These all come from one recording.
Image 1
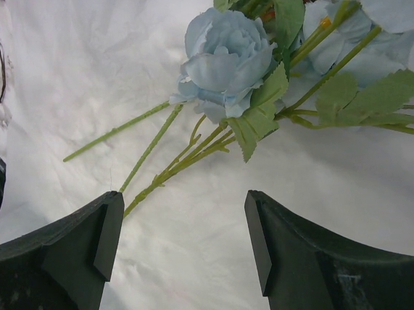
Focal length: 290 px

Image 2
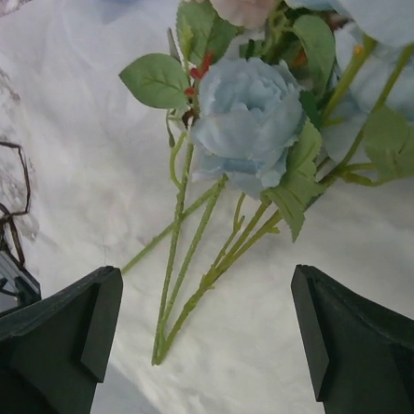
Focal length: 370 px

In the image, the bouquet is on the right.
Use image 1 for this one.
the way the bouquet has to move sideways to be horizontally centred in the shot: left.
